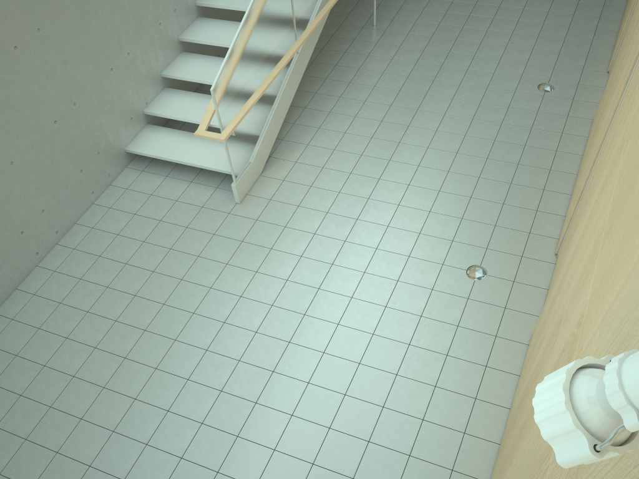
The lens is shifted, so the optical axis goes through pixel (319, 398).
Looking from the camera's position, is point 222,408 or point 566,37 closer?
point 222,408

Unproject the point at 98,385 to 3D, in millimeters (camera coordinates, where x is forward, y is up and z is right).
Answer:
(4500, 110, -1872)

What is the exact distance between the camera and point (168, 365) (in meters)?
4.55

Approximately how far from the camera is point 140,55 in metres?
5.74

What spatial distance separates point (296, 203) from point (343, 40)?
127 inches

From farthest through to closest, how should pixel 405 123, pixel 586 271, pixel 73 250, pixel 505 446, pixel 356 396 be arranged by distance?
pixel 405 123 > pixel 73 250 > pixel 356 396 > pixel 505 446 > pixel 586 271

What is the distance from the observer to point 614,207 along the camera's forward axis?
82.5 inches

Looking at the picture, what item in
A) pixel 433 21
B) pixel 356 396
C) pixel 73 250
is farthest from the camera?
pixel 433 21

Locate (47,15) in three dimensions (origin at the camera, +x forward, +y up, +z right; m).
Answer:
(4.63, 3.35, -2.37)

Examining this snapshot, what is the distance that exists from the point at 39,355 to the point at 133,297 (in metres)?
0.98

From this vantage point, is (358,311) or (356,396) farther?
(358,311)

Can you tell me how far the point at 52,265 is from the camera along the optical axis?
5.30 m

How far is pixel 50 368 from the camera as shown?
4632 mm

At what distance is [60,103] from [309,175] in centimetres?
247

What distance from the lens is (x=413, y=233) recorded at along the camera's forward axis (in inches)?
201

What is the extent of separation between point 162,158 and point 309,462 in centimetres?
397

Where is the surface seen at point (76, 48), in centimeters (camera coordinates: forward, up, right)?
(499, 329, -229)

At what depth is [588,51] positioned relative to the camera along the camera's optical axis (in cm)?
646

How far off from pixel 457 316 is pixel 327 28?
5.25 m

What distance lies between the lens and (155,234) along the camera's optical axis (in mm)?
5413

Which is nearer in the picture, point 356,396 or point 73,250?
point 356,396

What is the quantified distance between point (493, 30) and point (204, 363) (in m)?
6.01

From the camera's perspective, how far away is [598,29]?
6.70 m
